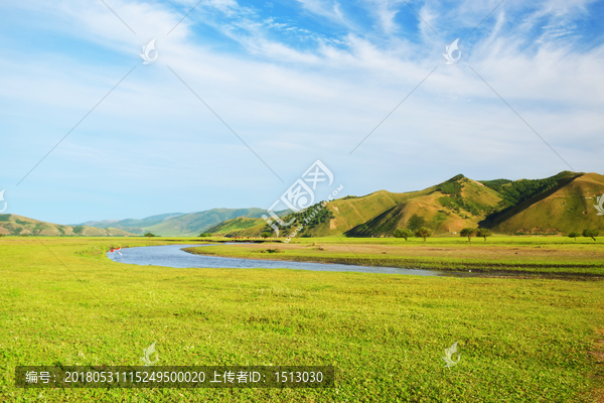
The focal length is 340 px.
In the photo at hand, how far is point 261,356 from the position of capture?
42.2ft

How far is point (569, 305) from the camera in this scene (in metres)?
22.7

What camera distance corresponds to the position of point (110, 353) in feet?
41.7

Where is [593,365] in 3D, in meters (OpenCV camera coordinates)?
(11.03, 6.19, 12.74)

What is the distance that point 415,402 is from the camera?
9.86m

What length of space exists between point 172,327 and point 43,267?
3381 centimetres

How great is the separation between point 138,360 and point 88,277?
84.3 feet

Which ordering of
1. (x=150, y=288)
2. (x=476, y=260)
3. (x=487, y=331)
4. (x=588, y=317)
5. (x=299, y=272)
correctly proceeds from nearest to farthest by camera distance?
(x=487, y=331), (x=588, y=317), (x=150, y=288), (x=299, y=272), (x=476, y=260)

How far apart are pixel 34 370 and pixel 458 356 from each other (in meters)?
15.3

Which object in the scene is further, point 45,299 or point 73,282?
point 73,282

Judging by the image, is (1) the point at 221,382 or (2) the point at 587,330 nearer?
(1) the point at 221,382

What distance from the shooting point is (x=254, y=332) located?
15.9 m

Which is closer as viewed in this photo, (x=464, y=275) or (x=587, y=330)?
(x=587, y=330)

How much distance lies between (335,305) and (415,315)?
5.08 metres

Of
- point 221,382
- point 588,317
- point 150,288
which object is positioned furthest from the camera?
point 150,288

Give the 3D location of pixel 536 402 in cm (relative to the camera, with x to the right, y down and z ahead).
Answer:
(691, 593, 994)

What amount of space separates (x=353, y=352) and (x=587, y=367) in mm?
8634

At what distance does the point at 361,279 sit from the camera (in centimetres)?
3659

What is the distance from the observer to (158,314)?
19000mm

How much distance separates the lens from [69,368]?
11.5 metres

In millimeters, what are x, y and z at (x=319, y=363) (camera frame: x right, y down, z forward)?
(651, 5969, 12438)

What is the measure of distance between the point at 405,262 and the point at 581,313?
1697 inches

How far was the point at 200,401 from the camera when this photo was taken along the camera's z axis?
983 centimetres
